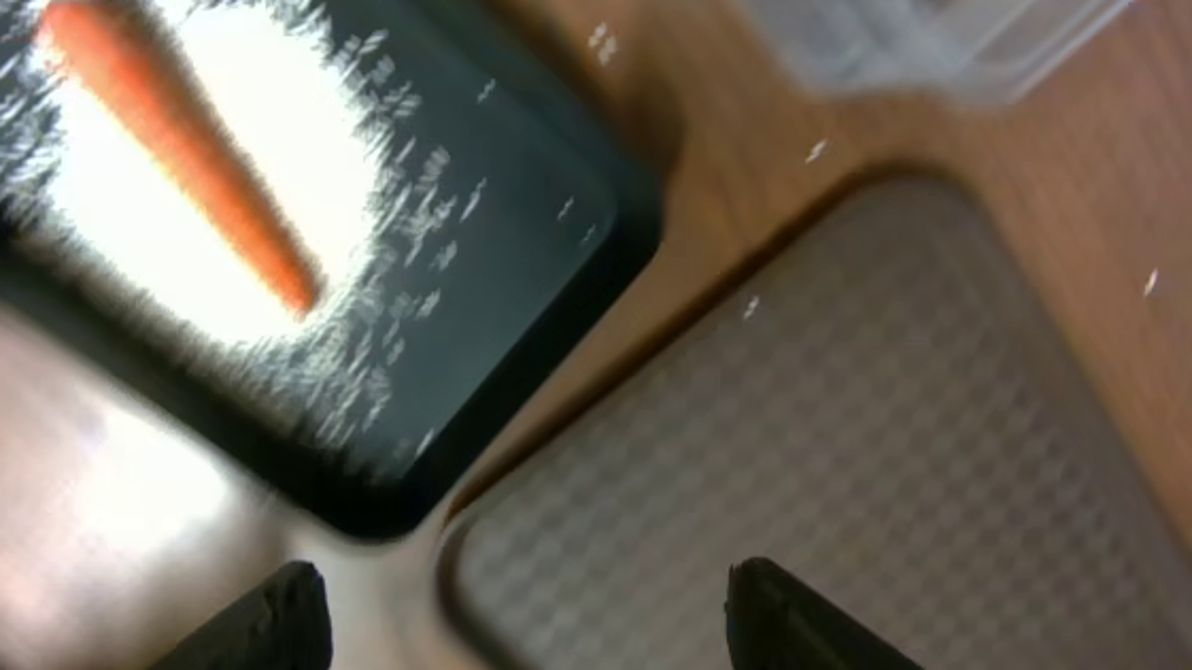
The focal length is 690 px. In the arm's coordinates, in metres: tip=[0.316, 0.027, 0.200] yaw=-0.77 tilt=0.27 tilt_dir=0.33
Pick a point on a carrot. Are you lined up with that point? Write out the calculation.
Carrot: at (117, 62)
Where the gripper would land: (460, 325)
Offset right in the picture ≈ -0.123 m
Offset up in the picture ≈ 0.099 m
Picture right, in the arm's axes = (cos(yaw), sin(yaw)) = (cos(-0.77), sin(-0.77)) = (0.718, -0.696)
Picture up, in the arm's axes = (-sin(yaw), cos(yaw)) = (0.696, 0.718)
Move = offset right · picture right + offset up · picture up = -0.123 · (0.718, -0.696) + 0.099 · (0.696, 0.718) = (-0.019, 0.157) m
Goal = tip + move = (0.316, 0.027) + (-0.019, 0.157) = (0.297, 0.184) m
Length of the move = √((-0.019)² + 0.157²) = 0.158 m
Lined up (within 0.02 m)? 0.158 ≥ 0.02, so no
